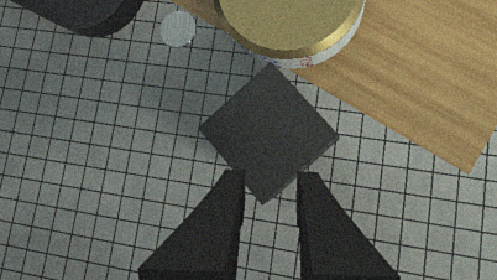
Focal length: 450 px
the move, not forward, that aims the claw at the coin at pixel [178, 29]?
Needs 0.060 m left and 0.027 m up to point at the coin at pixel [178, 29].
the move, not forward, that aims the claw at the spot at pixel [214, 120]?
Needs 0.029 m left and 0.004 m up to point at the spot at pixel [214, 120].
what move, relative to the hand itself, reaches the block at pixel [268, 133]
0.002 m left, 0.000 m up and 0.041 m forward, relative to the hand.
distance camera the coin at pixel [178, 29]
I'd say 0.282 m.
